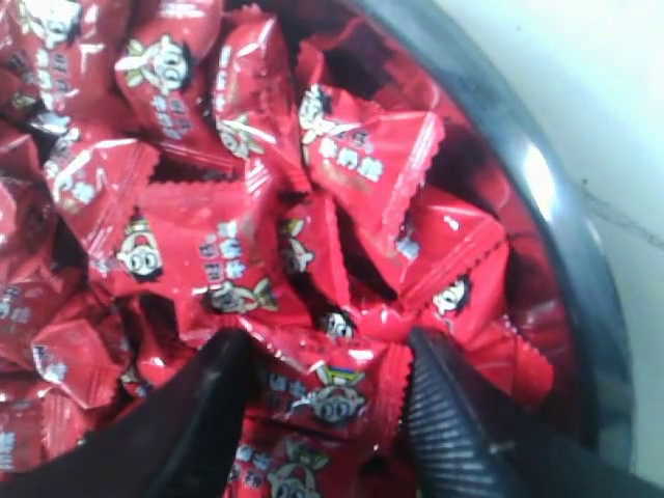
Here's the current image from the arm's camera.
Seen from the camera, the point at (85, 463) lies at a depth of 7 centimeters.
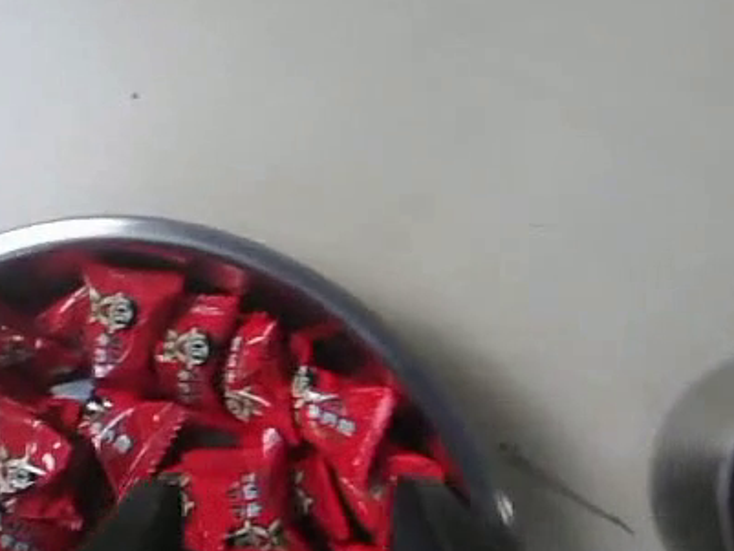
Seen from the camera, the point at (645, 183) lies at a depth of 27 centimeters.
